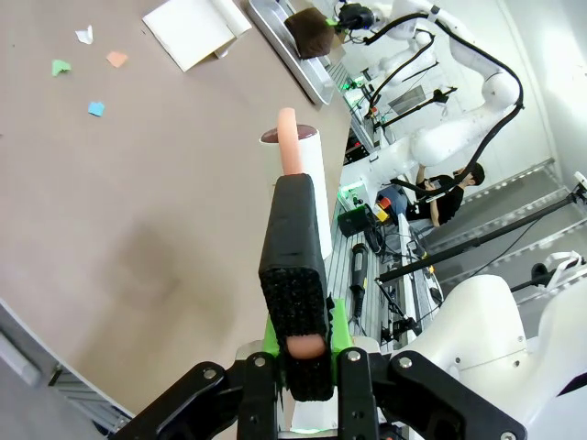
How far back from the lens is point <357, 102>?
215.0 centimetres.
Looking at this photo, what's the depth of point <157, 421>?
7.6 centimetres.
Pick the farther one: point <512, 32> or point <463, 41>.
Point <512, 32>.
Compute the depth difference, point <562, 122> minus point <66, 229>.
266.7 centimetres.
Compute the depth of point <118, 27> in camera coordinates.
29.5 centimetres.
Based on this photo, what's the distance between point <357, 102> and point <66, 229>?
223.5 centimetres.
Measure how far point <463, 41> and point <118, 27> are from each other.
92.7 centimetres.
